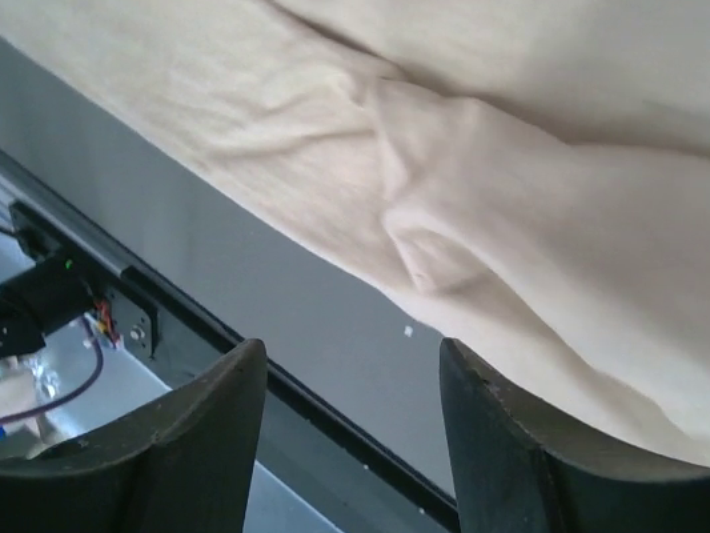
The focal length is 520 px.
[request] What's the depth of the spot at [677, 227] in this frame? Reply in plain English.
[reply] Seen from the camera, the spot at [677, 227] lies at a depth of 0.193 meters.
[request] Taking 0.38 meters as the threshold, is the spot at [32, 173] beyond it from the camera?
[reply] Yes
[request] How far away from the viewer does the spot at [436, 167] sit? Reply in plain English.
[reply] The camera sees the spot at [436, 167] at a depth of 0.234 meters.
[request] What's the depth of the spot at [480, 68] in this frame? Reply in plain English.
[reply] The estimated depth of the spot at [480, 68] from the camera is 0.202 meters.
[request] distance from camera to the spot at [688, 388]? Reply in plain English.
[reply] The camera sees the spot at [688, 388] at a depth of 0.203 meters.
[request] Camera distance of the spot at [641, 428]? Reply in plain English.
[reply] Seen from the camera, the spot at [641, 428] lies at a depth of 0.215 meters.
